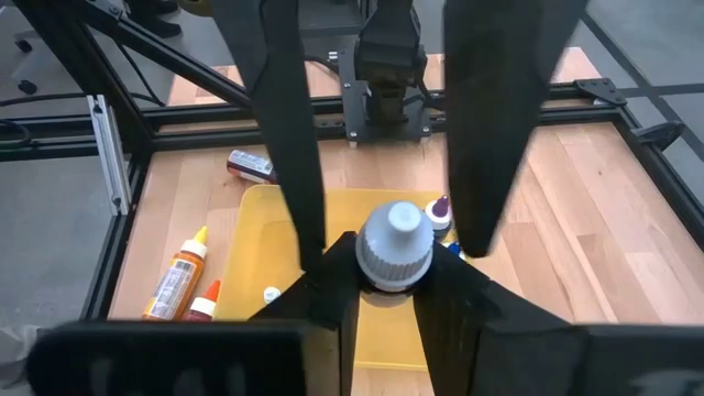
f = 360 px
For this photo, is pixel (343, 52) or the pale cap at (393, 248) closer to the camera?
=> Going with the pale cap at (393, 248).
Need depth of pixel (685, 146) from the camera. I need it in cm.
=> It's 161.2 cm away.
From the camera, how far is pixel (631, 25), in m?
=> Around 2.238 m.
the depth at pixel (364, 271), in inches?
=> It's about 3.3 in away.
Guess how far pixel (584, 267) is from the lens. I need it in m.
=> The depth is 0.428 m.
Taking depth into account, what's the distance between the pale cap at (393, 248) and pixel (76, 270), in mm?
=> About 1518 mm, straight-line.
